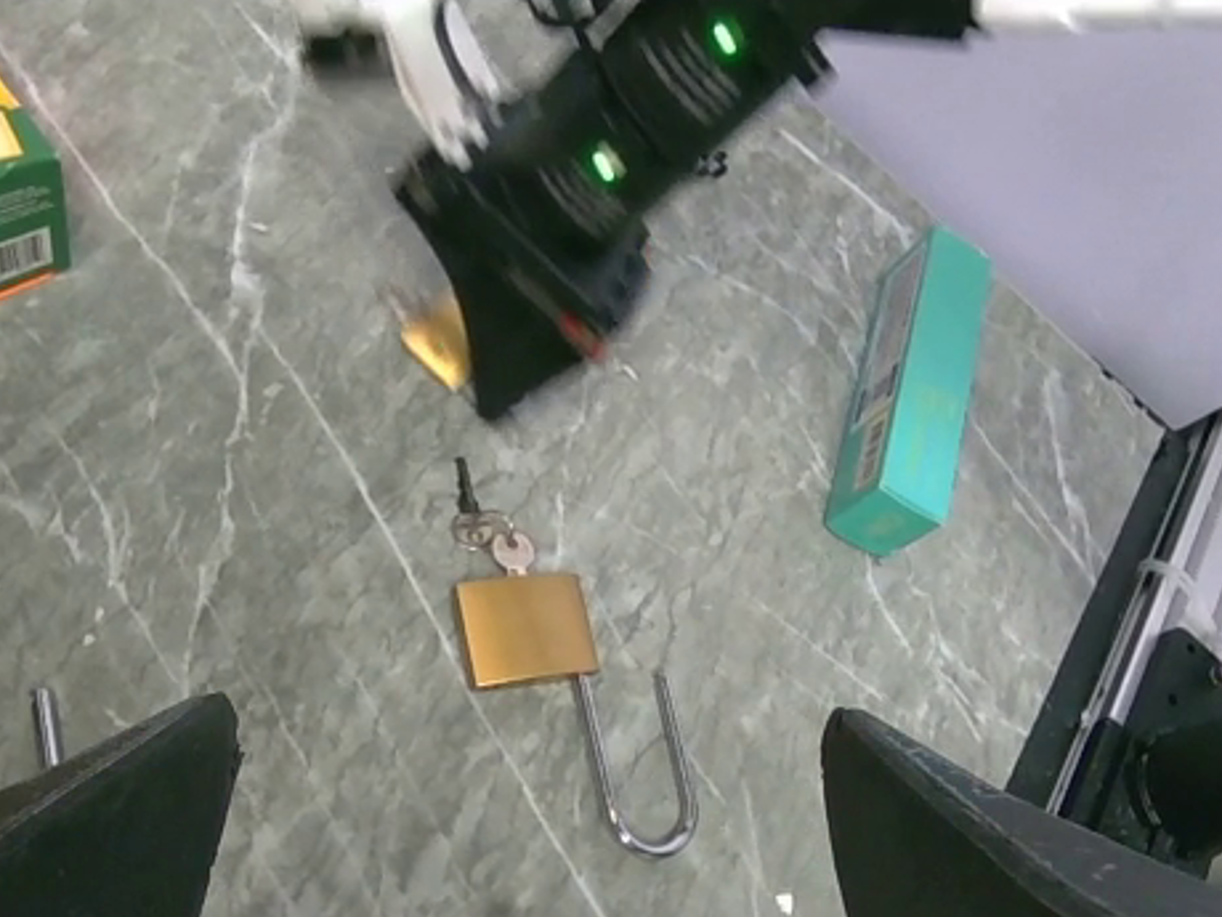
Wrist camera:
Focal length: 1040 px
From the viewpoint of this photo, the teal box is 49.2 cm away.
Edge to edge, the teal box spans 6.0 cm.
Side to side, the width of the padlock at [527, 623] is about 5.5 cm.
